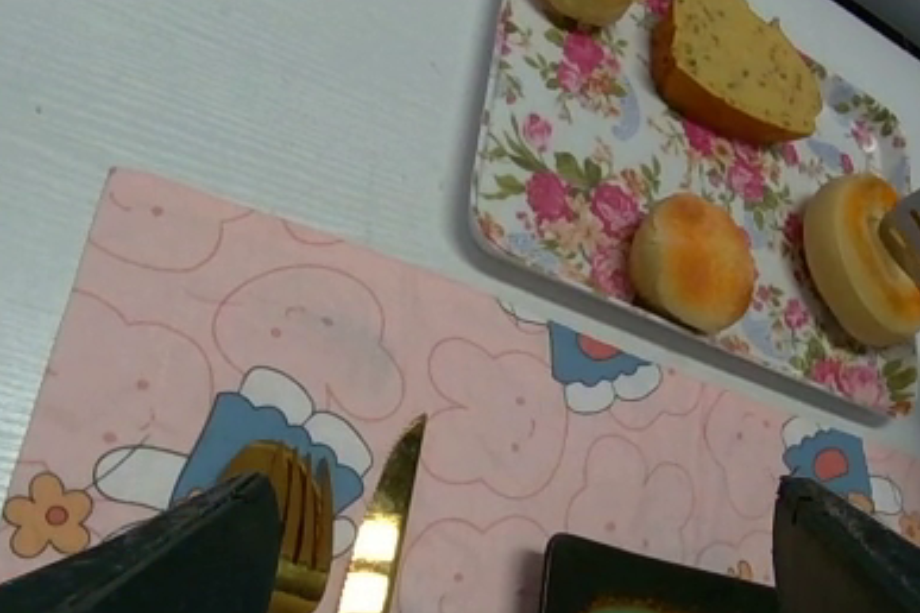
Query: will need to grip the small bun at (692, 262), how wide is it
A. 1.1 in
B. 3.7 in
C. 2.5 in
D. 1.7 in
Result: C
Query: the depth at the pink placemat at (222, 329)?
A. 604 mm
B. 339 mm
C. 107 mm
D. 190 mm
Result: B
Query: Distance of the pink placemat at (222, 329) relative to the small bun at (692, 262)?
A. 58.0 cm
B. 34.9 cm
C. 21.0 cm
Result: C
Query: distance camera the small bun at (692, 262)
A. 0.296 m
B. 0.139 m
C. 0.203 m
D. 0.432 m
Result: D
